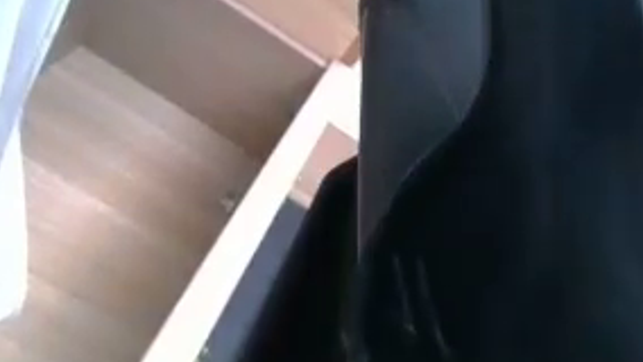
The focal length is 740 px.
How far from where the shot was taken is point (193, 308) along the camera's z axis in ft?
1.469

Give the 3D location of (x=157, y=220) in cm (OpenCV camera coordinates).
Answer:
(-14.8, 3.7, 71.1)

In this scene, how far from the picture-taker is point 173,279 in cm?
67.5

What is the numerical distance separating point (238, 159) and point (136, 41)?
159mm

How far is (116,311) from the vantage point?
62.5cm

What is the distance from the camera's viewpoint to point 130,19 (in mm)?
799

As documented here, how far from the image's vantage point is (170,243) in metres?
0.703

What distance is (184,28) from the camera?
78.9cm

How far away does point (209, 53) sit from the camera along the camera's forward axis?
0.794 meters

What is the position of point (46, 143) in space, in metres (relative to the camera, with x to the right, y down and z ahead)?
(-0.242, -0.032, 0.704)

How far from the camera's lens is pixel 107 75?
805 mm

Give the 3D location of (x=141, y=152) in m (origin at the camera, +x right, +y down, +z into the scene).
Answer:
(-0.173, -0.027, 0.759)

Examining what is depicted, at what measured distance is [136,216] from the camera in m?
0.702
